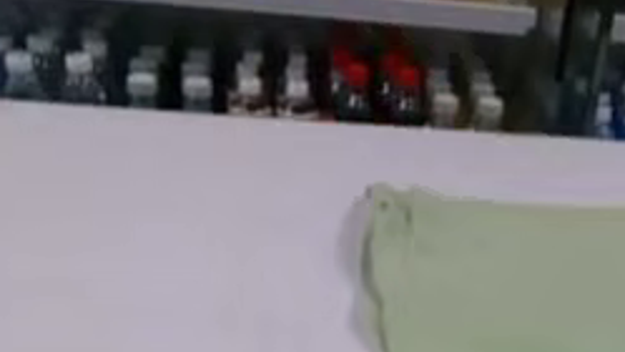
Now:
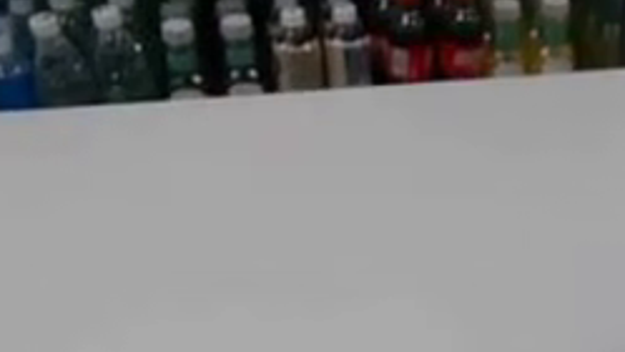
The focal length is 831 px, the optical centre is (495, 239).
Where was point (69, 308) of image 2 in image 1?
[2, 221]
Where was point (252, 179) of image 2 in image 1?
[166, 161]
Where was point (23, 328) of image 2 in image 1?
out of view
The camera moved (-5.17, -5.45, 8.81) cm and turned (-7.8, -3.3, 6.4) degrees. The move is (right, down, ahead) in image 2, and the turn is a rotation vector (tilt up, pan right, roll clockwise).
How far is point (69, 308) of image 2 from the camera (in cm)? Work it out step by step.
Match in image 1: (2, 221)
Lens distortion: small
Corrected for the turn = (2, 221) rotated by (7.8, 3.3, -6.4) degrees = (56, 161)
Shift in y = 161 - 308 = -147 px
Pixels from centre = 161 - 239 = -78 px
Depth = (focal length * move down - pixels from centre * move ahead) / shift = (831 * (-5.45) - (-78) * 8.81) / (-147) = (-4528.95 - (-687.18)) / (-147) = -3841.77 / (-147) = 26.1 cm
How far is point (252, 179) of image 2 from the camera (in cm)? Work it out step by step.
Match in image 1: (166, 161)
Lens distortion: small
Corrected for the turn = (166, 161) rotated by (7.8, 3.3, -6.4) degrees = (202, 83)
Shift in y = 83 - 179 = -96 px
Pixels from centre = 83 - 239 = -156 px
Depth = (focal length * move down - pixels from centre * move ahead) / shift = (831 * (-5.45) - (-156) * 8.81) / (-96) = (-4528.95 - (-1374.36)) / (-96) = -3154.59 / (-96) = 32.9 cm
